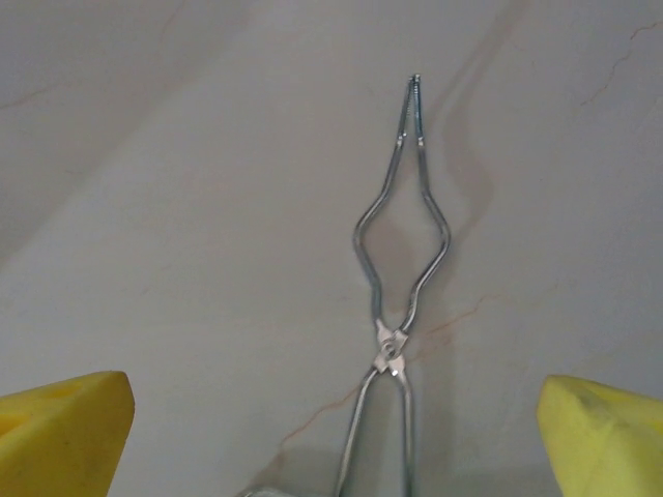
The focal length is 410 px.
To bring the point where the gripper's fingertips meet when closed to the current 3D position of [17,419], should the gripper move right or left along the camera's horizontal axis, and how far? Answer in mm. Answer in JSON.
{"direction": "left", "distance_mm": 56}

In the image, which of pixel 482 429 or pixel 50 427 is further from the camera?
pixel 482 429

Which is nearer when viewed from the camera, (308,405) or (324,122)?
(308,405)

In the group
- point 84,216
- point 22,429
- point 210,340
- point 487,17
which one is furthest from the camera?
point 487,17

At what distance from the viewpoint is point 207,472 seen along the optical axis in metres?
0.153

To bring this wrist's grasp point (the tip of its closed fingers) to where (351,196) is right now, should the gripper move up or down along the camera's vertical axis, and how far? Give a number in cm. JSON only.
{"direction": "up", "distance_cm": 5.9}

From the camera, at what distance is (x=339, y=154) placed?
0.207 m

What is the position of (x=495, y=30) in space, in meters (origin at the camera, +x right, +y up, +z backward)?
(0.096, 0.126, -0.233)

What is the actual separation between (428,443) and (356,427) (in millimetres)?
27

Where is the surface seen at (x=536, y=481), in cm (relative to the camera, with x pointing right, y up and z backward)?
(7.4, -8.4, -14.4)

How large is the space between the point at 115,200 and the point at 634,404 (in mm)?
217

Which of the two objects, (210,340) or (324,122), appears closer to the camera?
(210,340)

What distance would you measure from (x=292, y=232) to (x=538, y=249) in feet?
0.362

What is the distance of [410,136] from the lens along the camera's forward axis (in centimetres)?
20.8

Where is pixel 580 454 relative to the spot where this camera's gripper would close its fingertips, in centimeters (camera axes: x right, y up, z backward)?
(4.8, -0.7, 1.5)

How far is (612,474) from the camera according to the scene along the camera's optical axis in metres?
0.071

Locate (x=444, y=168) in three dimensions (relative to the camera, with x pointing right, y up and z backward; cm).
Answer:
(5.6, 3.9, -19.8)

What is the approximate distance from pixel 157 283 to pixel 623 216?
21.4 centimetres

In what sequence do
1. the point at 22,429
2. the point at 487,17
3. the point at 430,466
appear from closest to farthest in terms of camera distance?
the point at 22,429 → the point at 430,466 → the point at 487,17

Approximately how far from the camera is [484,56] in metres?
0.226

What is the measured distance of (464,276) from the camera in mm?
176

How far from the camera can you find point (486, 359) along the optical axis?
0.162 metres

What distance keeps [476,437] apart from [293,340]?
7.9 centimetres

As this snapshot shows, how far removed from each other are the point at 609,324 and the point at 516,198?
0.216ft

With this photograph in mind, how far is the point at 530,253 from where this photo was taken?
17.9cm

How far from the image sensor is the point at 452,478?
0.480 feet

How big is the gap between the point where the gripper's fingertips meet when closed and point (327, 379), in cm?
7.2
